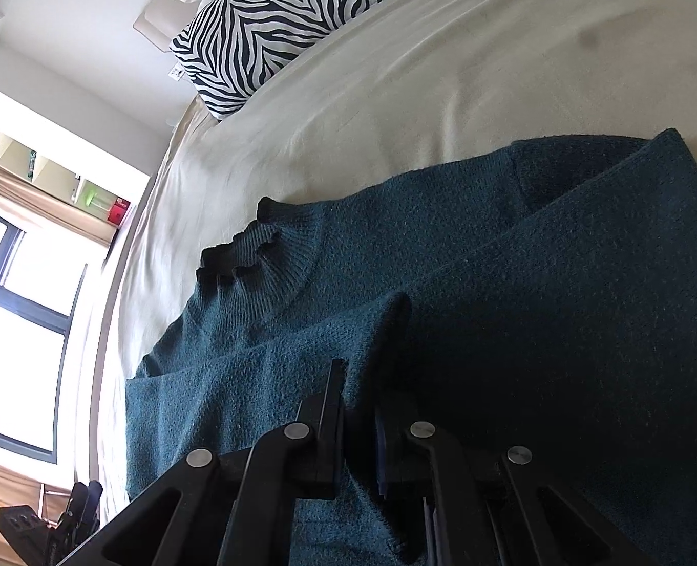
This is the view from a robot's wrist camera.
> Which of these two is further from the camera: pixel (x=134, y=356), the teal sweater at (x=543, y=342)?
pixel (x=134, y=356)
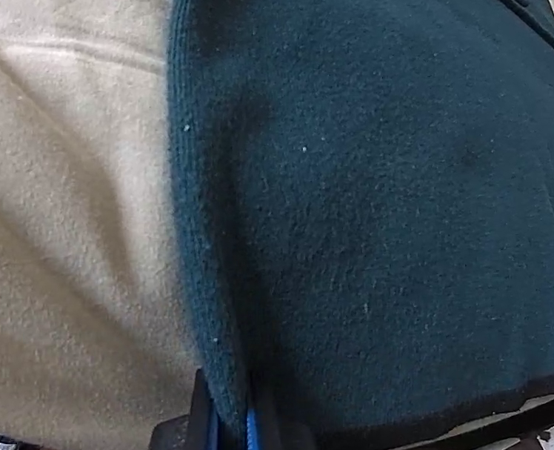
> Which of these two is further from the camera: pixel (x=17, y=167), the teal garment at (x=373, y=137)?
teal garment at (x=373, y=137)
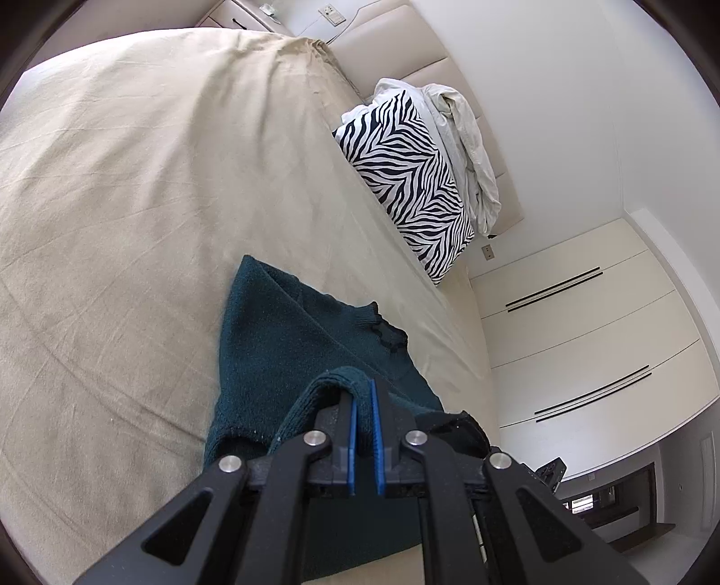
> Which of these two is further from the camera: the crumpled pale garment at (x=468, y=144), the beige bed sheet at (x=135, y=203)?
crumpled pale garment
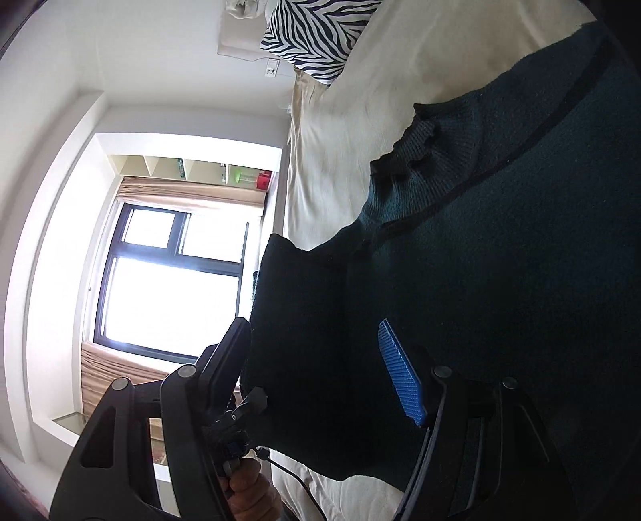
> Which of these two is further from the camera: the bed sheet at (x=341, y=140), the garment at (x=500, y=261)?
bed sheet
